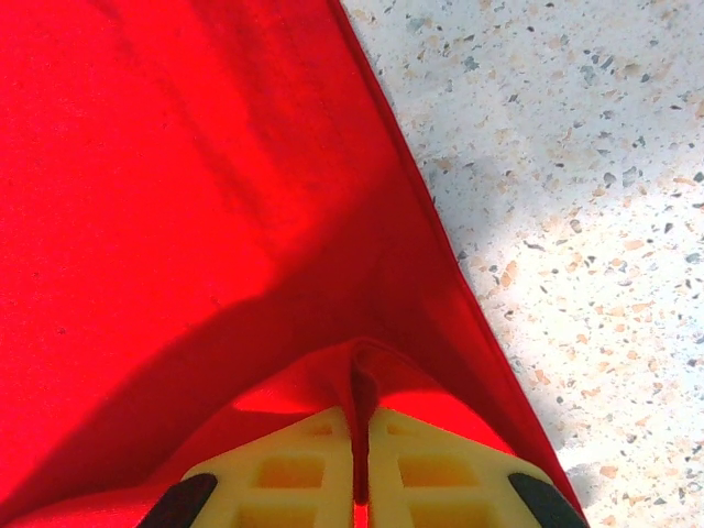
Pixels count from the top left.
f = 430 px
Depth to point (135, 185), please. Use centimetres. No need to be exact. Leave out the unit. 14
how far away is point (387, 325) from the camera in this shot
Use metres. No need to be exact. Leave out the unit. 0.13
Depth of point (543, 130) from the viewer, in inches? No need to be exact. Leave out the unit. 5
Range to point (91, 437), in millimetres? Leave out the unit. 165
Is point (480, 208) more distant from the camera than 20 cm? No.
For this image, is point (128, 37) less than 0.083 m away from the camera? No.
